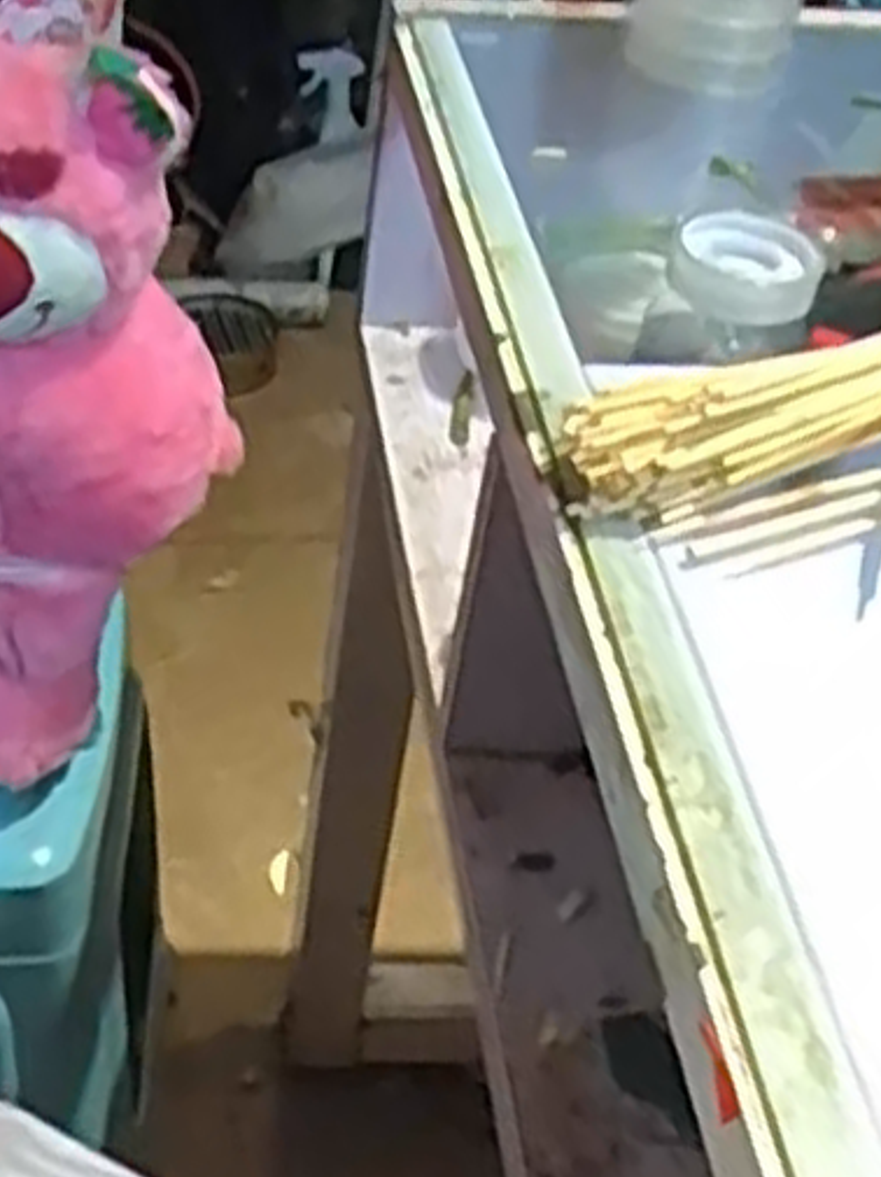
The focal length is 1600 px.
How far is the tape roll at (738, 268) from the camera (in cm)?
56.7
